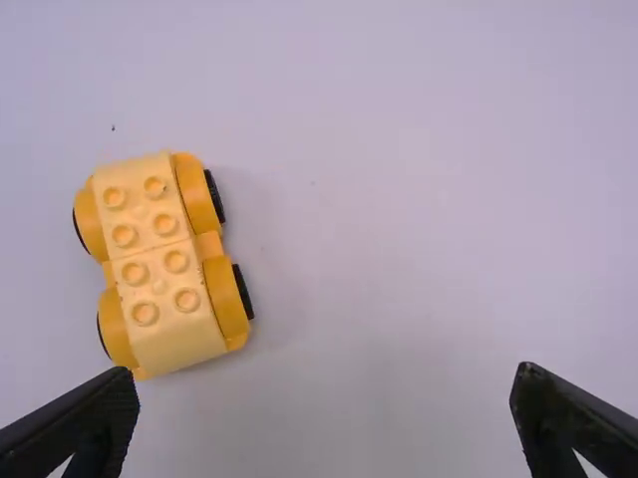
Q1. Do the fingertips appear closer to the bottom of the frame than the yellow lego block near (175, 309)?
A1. yes

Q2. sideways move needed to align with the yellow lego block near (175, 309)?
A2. 5.6 cm to the left

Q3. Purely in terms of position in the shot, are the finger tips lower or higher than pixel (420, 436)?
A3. higher

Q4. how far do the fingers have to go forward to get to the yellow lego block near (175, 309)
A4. around 5.2 cm

